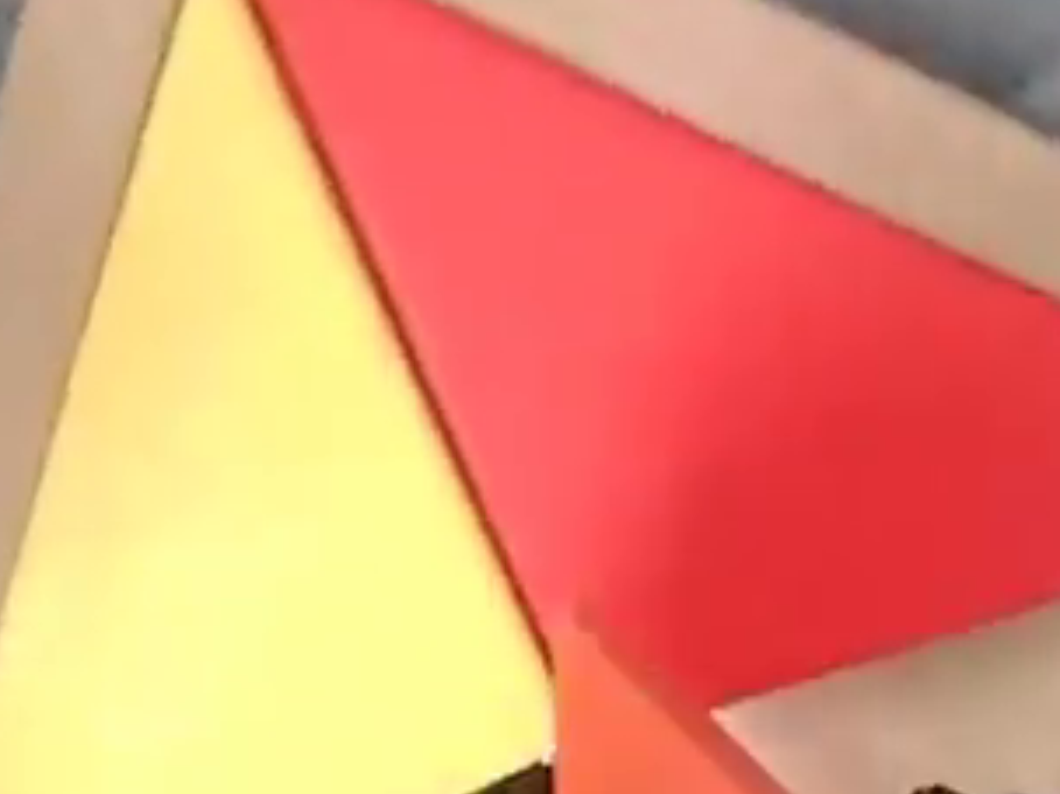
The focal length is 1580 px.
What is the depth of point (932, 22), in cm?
12.0
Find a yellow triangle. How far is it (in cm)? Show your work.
Location: (264, 655)
Endpoints: (45, 461), (512, 598)
Apparent span = √((512 - 45)² + (598 - 461)²) = 487 px
Real span ≈ 3.9 cm
Depth = focal length · real span / apparent span = 1580 · 3.9 / 487 = 12.7 cm
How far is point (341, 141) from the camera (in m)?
0.116
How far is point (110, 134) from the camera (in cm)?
11.7
